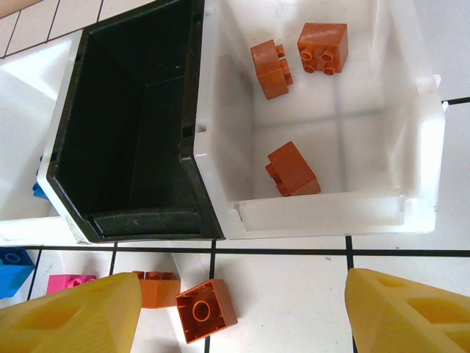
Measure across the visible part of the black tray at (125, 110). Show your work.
Real size ≈ 18.2 cm
Edges: (117, 15), (136, 239)
Apparent size = √((136 - 117)² + (239 - 15)²) = 225 px
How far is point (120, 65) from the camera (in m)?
0.264
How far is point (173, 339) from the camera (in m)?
0.216
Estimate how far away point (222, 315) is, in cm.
18.3
